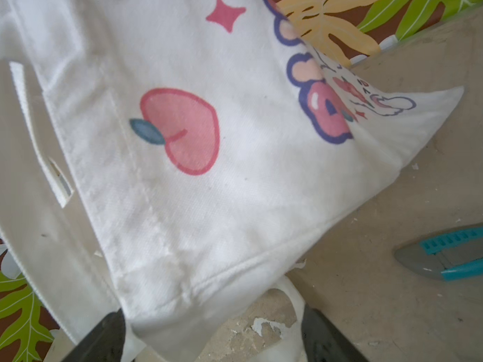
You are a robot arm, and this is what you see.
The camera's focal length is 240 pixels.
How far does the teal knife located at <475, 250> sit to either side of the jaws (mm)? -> Right 198 millimetres.
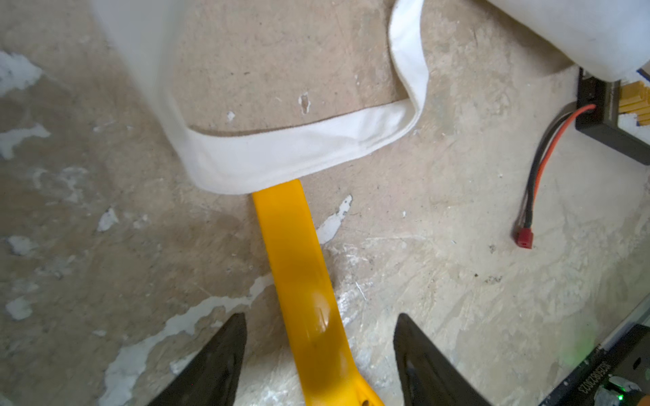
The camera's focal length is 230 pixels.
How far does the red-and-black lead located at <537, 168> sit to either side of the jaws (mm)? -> Right 172 millimetres.
